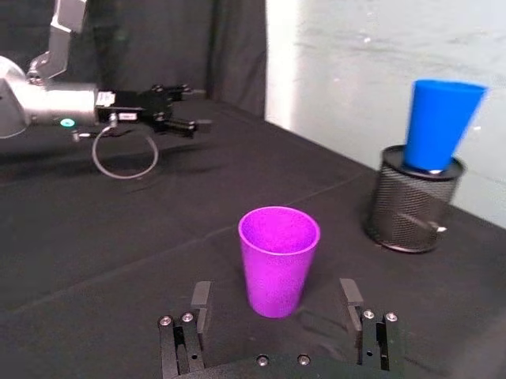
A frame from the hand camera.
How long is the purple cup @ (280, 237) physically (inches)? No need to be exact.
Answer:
I make the purple cup @ (280, 237) about 4 inches.
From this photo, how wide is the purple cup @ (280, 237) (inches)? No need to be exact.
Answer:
About 2 inches, judging by the image.
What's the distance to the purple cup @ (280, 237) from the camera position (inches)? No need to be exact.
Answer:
That's 12 inches.
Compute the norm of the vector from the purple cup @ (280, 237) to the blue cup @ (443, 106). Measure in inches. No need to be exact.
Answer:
Around 8 inches, point to point.
